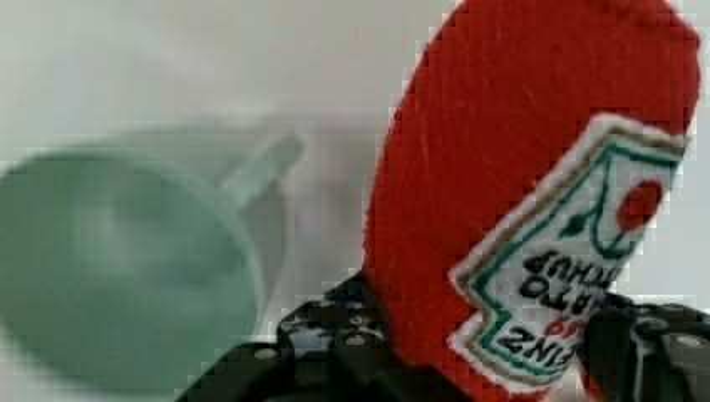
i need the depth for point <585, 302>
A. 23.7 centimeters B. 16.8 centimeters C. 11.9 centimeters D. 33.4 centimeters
C
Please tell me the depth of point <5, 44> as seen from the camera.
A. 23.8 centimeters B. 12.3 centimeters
A
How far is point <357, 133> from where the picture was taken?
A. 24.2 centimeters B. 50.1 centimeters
A
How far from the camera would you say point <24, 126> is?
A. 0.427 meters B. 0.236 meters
B
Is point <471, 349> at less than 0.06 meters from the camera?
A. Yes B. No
B
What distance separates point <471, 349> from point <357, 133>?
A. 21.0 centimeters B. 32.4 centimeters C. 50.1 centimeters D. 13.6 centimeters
D
